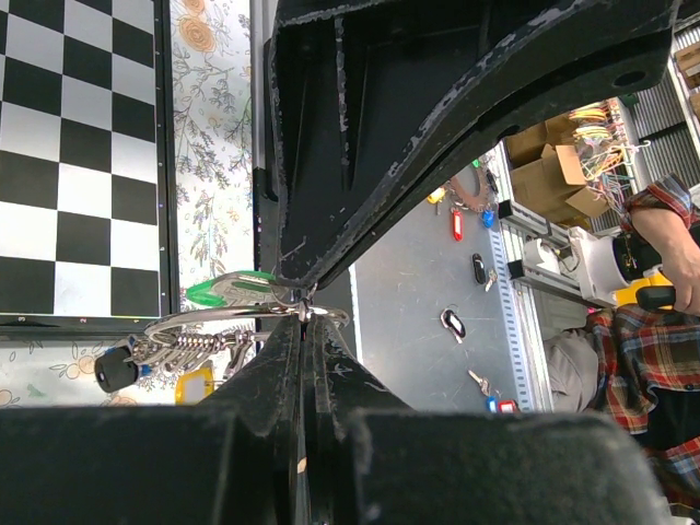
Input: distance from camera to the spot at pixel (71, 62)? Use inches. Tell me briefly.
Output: I'd estimate 13.2 inches.
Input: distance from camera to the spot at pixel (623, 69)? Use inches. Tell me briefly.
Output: I'd estimate 4.9 inches.
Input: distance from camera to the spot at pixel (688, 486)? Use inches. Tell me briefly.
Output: I'd estimate 35.5 inches.
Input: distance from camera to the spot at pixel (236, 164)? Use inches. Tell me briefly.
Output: I'd estimate 17.7 inches.
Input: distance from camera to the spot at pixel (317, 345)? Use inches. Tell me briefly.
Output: I'd estimate 4.4 inches.
